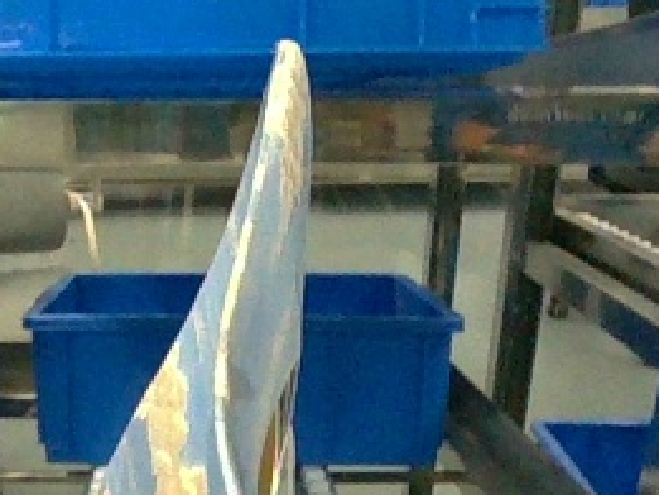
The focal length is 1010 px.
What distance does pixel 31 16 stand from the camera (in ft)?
1.772

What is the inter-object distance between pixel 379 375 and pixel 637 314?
10.80 inches

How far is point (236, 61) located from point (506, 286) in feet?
2.737

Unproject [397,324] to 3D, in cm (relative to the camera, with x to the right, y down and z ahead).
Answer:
(7.1, 8.5, 112.1)

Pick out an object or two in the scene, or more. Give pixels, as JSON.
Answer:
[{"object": "bag", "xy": [208, 362]}]

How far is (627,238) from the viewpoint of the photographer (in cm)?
117.5

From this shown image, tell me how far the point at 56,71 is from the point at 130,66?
0.044m

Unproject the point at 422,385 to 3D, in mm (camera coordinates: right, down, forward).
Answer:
(101, 153, 1143)

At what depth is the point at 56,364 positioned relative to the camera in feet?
3.524

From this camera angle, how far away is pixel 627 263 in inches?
44.16

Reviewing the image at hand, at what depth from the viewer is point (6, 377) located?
1391mm

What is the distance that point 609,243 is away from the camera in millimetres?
1181

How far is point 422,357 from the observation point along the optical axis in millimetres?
1136

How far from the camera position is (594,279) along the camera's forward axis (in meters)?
1.140
